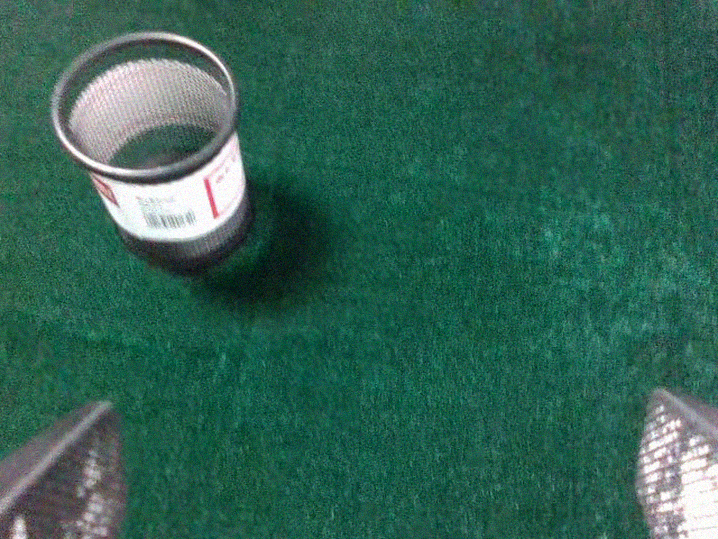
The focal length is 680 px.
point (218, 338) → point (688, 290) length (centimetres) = 27.9
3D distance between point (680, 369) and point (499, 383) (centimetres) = 10.4
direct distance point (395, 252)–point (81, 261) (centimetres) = 18.4
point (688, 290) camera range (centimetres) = 41.3
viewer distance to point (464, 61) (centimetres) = 48.8
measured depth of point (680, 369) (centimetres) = 39.0
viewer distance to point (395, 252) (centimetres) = 41.5
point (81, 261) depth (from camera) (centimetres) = 40.1
